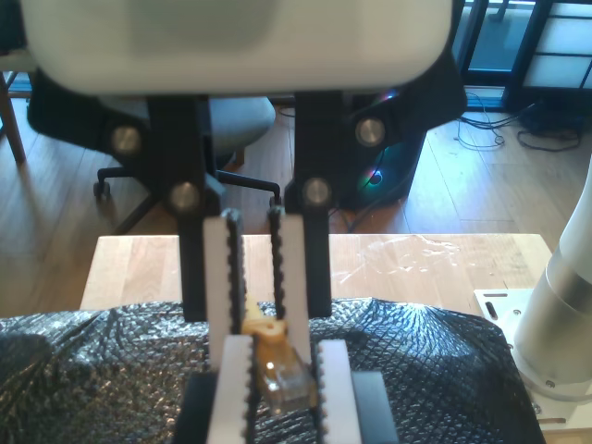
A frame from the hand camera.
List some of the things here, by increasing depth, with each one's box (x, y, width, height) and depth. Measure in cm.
1. black plastic sheet: [0, 300, 544, 144], 48.4 cm
2. gray office chair: [93, 97, 188, 138], 139.0 cm

